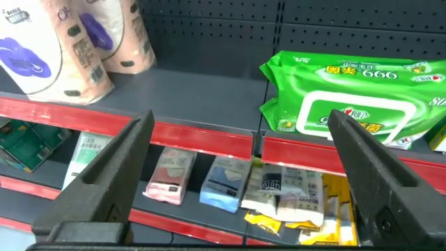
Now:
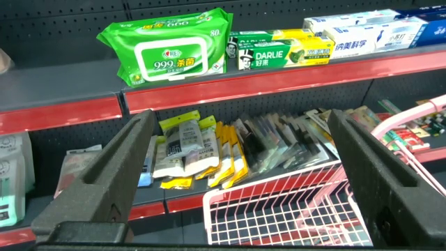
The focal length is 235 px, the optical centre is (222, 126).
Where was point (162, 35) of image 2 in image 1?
[355, 89]
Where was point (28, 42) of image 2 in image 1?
[171, 39]
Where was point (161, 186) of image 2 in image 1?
[245, 217]
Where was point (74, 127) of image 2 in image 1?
hidden
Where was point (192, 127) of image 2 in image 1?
hidden
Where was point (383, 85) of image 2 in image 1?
out of view
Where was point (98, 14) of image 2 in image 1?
[246, 23]
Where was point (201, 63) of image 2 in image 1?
[387, 133]
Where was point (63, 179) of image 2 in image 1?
[158, 171]
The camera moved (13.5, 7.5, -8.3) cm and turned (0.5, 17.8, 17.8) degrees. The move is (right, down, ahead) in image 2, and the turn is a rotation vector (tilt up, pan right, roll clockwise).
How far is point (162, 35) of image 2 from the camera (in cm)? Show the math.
Same point in image 1: (355, 89)
Lens distortion: small
Without the rotation = (355, 89) rotated by (-0.5, -17.8, -17.8) degrees = (257, 71)
Parallax in x = 257 − 162 = 95 px
Pixels from centre = 257 − 222 = 35 px
Depth = (focal length × move right − pixels from centre × move ahead) / parallax = (235 × 13.5 − 35 × (-8.3)) / 95 = (3172.5 − (-290.5)) / 95 = 3463 / 95 = 36.5 cm
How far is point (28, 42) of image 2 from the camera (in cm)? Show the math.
Same point in image 1: (171, 39)
Lens distortion: small
Without the rotation = (171, 39) rotated by (-0.5, -17.8, -17.8) degrees = (58, 64)
Parallax in x = 58 − 28 = 30 px
Pixels from centre = 58 − 222 = -164 px
Depth = (focal length × move right − pixels from centre × move ahead) / parallax = (235 × 13.5 − (-164) × (-8.3)) / 30 = (3172.5 − 1361.2) / 30 = 1811.3 / 30 = 60.4 cm
